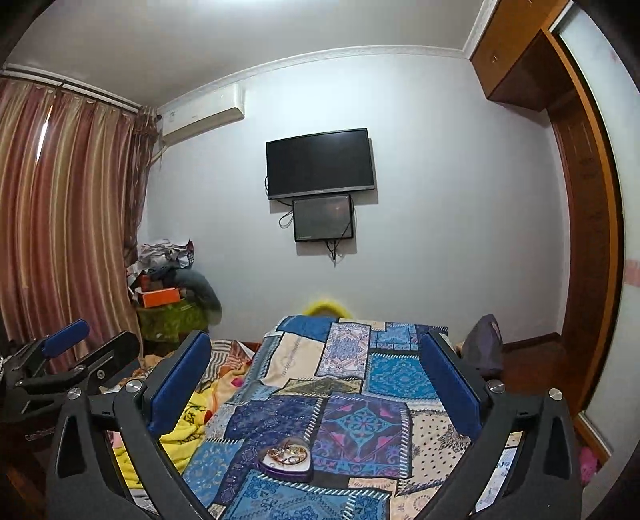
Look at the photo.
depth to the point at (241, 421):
1.5 feet
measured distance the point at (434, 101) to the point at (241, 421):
6.9 feet
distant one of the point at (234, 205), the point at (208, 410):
the point at (234, 205)
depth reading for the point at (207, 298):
5.8 feet
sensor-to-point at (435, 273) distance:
5.0 feet
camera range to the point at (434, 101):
4.5 feet
